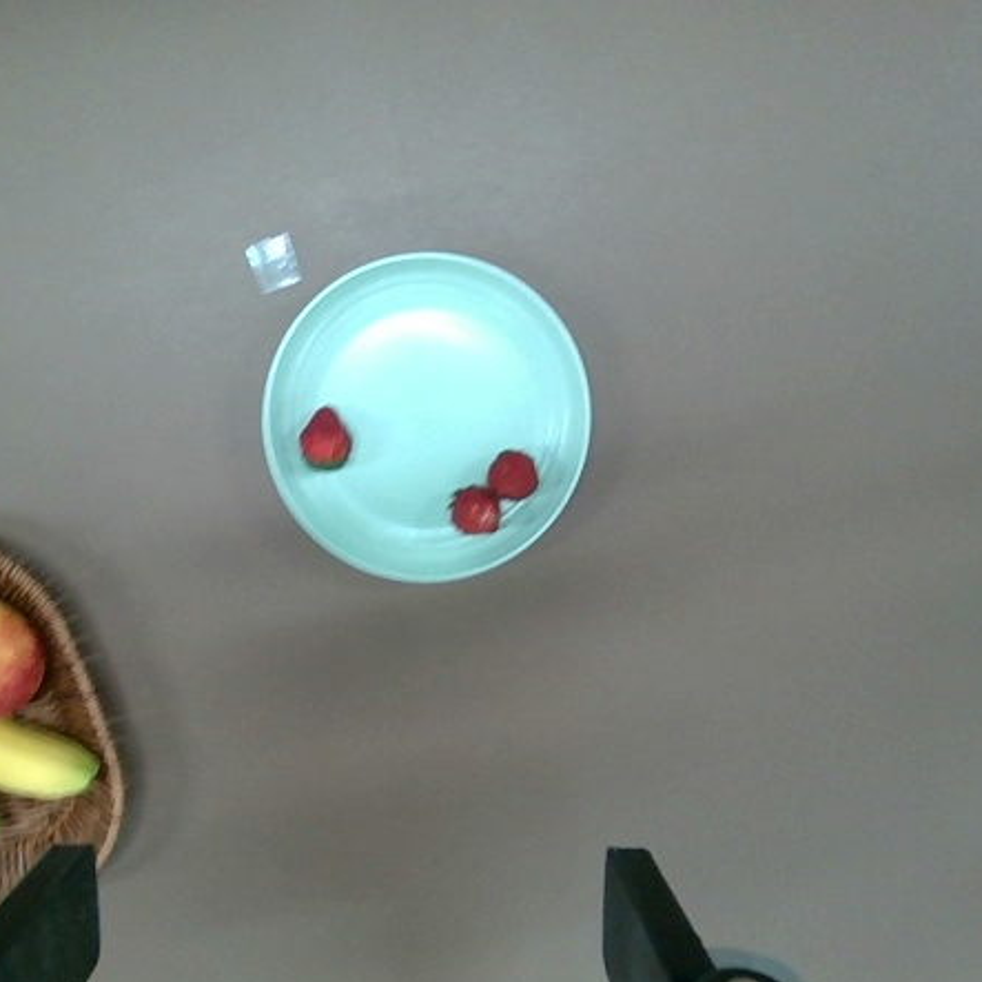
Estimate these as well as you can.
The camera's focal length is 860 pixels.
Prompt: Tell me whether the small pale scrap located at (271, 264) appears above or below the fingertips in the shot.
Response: Above

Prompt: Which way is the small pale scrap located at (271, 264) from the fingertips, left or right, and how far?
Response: Left: 7.3 cm

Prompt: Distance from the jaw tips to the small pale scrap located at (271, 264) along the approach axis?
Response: 37.5 cm

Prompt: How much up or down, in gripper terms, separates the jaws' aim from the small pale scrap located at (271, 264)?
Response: Up: 19.8 cm

